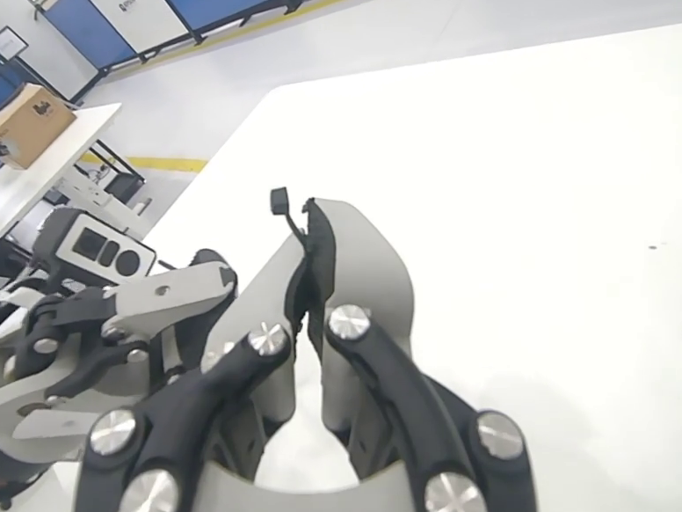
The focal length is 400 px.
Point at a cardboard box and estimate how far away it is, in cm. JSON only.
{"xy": [34, 118], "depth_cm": 154.4}
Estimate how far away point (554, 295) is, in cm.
25.4
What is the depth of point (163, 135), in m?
2.759
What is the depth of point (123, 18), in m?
4.087
